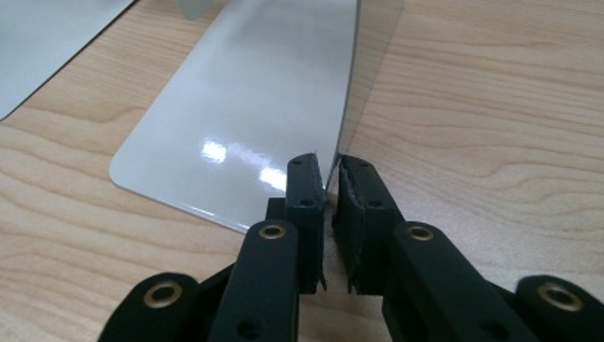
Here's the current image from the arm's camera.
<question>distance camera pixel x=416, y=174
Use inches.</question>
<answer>I'd say 4.6 inches.</answer>
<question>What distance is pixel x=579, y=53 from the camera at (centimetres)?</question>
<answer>14.1 centimetres, roughly.</answer>
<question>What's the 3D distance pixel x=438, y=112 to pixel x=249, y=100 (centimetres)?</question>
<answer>Around 7.9 centimetres.</answer>
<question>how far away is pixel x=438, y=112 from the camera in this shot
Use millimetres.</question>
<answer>Approximately 130 millimetres.</answer>
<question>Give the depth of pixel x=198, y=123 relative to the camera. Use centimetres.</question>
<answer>13.4 centimetres, roughly.</answer>
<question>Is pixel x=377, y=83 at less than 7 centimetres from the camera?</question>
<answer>no</answer>
